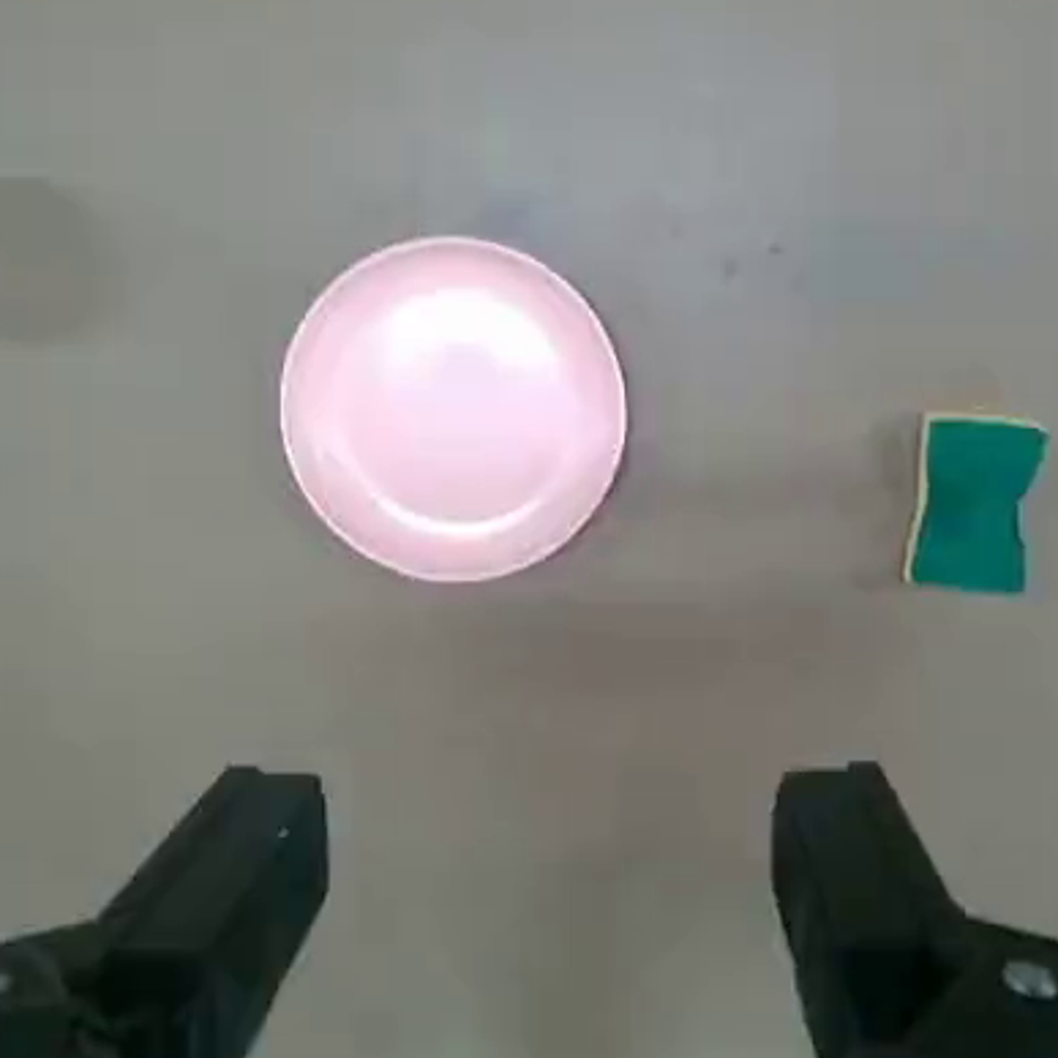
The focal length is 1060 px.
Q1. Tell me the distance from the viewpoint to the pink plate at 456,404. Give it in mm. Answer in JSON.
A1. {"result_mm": 630}

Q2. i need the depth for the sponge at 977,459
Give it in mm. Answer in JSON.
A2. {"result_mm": 612}

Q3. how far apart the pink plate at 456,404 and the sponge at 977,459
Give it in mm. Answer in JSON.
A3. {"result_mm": 307}

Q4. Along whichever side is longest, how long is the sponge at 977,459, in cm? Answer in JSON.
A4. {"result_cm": 10.1}

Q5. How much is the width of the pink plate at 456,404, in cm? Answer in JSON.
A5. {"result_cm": 19.9}

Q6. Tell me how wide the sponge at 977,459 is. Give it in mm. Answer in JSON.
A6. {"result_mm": 59}

